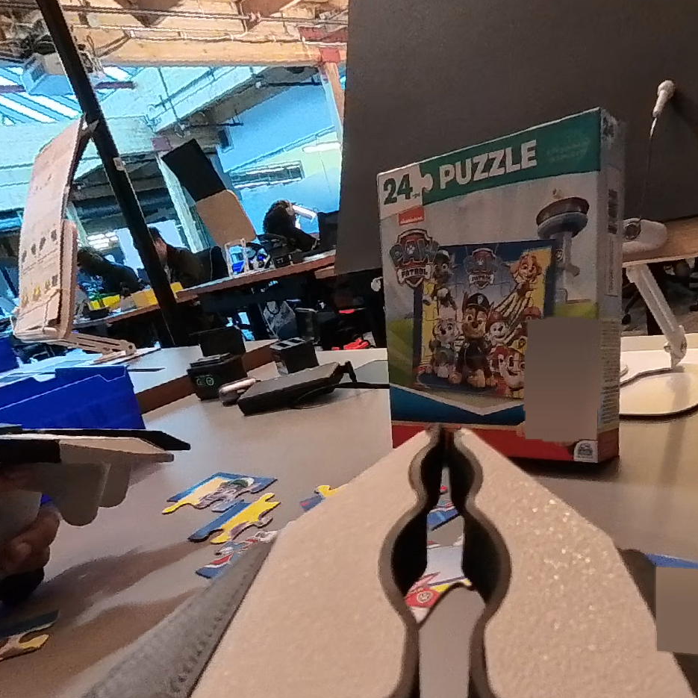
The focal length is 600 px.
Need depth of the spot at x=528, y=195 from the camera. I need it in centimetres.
I'd say 40.5 cm.
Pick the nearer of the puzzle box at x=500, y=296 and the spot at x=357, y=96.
Should be the puzzle box at x=500, y=296.
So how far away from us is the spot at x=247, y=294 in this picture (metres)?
Roughly 3.315 m.
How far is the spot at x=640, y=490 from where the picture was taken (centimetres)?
Somewhere near 33.7 cm.
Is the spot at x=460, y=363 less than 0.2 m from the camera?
No
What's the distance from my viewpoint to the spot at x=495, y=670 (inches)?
Roughly 2.6 in from the viewpoint.
